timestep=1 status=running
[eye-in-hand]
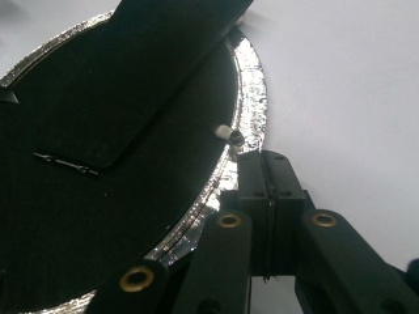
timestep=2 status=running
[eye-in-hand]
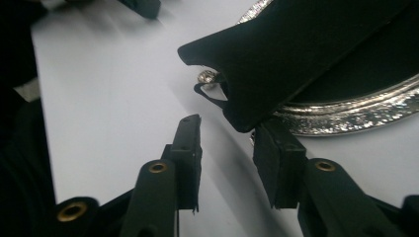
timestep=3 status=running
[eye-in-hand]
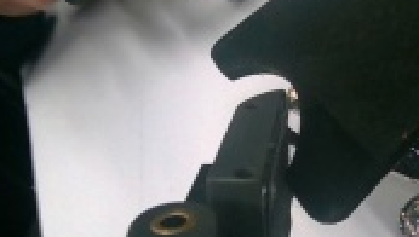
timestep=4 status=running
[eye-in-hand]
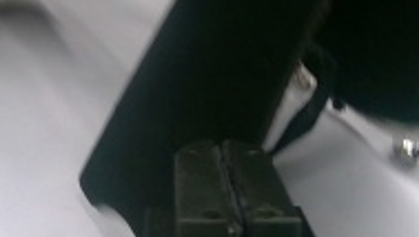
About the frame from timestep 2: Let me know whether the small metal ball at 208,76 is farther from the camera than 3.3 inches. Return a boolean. True
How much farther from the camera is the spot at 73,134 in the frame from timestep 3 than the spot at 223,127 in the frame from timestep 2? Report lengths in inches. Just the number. 5.1
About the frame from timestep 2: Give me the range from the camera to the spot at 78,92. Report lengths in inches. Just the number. 7.5
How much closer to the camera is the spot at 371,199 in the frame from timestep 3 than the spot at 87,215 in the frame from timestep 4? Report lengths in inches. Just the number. 2.1
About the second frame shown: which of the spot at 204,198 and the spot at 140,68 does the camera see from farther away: spot at 140,68
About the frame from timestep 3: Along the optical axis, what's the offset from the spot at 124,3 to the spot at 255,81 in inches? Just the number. -4.2
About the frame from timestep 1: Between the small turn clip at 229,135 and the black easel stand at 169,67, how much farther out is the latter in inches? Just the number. 1.0
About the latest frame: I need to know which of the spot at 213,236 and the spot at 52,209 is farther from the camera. spot at 52,209
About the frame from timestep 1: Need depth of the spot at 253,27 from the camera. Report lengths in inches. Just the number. 6.7
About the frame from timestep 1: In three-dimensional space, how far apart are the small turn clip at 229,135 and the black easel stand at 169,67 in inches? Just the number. 1.9
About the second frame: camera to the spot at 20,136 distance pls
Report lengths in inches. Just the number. 11.3
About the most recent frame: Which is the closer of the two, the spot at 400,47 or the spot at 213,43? spot at 213,43
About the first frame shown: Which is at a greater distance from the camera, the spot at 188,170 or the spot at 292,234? spot at 188,170
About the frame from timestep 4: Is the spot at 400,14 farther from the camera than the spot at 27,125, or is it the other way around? spot at 27,125
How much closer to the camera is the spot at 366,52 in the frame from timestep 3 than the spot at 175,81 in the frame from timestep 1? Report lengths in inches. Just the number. 1.0
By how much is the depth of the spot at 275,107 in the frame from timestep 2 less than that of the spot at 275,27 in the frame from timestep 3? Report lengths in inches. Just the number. 1.0
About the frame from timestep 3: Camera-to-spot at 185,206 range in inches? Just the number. 2.9
